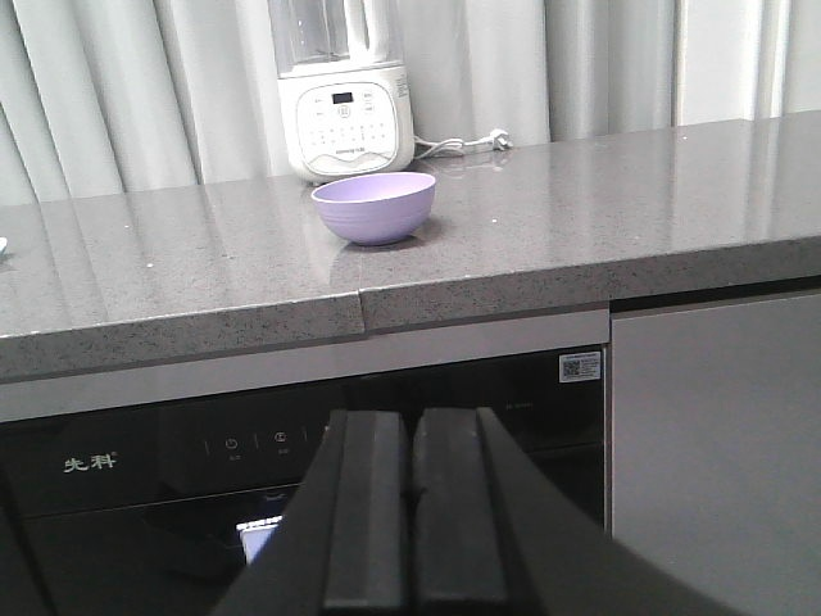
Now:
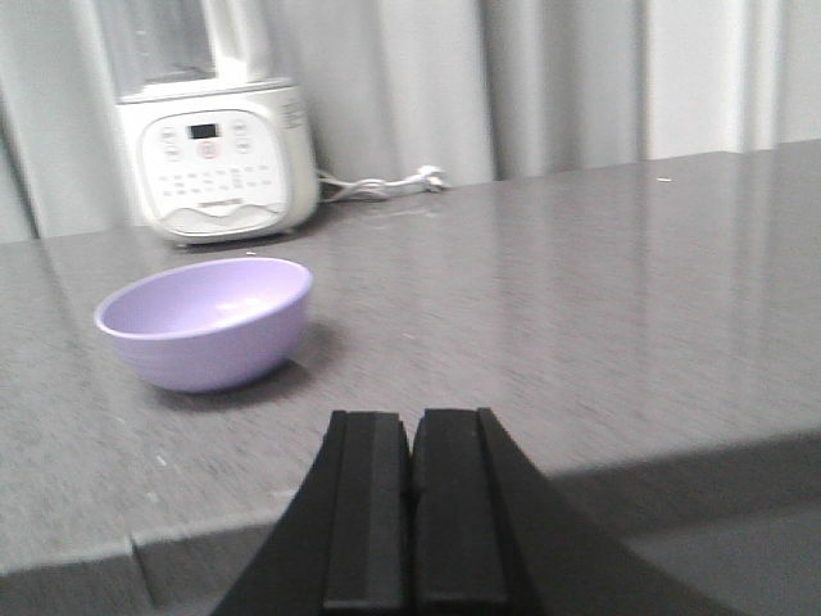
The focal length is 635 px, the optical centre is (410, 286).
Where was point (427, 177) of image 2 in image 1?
[497, 138]
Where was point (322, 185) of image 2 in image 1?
[415, 144]
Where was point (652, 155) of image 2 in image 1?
[680, 123]
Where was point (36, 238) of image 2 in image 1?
[199, 183]
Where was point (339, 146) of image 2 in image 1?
[428, 115]
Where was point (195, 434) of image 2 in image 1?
[374, 259]
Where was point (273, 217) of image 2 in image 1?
[386, 162]
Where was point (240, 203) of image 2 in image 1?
[363, 151]
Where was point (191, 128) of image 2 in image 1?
[334, 96]
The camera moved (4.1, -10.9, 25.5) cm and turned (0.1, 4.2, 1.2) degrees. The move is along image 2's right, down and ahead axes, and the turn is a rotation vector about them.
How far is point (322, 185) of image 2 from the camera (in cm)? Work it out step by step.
In image 1: (415, 144)
Lens distortion: small
Without the rotation = (415, 144) rotated by (-0.1, -4.2, -1.2) degrees = (365, 145)
Shift in x = 365 - 322 = 43 px
Pixels from centre = 365 - 410 = -45 px
Depth = (focal length * move right - pixels from centre * move ahead) / shift = (635 * 4.1 - (-45) * 25.5) / 43 = (2603.5 - (-1147.5)) / 43 = 3751 / 43 = 87.2 cm
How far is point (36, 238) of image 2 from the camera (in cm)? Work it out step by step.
In image 1: (199, 183)
Lens distortion: small
Without the rotation = (199, 183) rotated by (-0.1, -4.2, -1.2) degrees = (144, 186)
Shift in x = 144 - 36 = 108 px
Pixels from centre = 144 - 410 = -266 px
Depth = (focal length * move right - pixels from centre * move ahead) / shift = (635 * 4.1 - (-266) * 25.5) / 108 = (2603.5 - (-6783)) / 108 = 9386.5 / 108 = 86.9 cm
